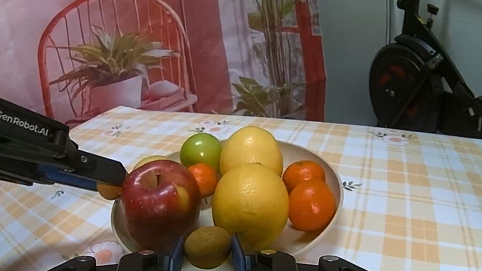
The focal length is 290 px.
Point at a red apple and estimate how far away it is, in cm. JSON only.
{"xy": [159, 203], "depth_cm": 18.1}
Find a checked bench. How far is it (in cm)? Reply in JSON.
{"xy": [410, 212], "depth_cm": 19.8}
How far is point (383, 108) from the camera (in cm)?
116.1
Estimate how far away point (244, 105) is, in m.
0.865
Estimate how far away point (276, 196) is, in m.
0.178
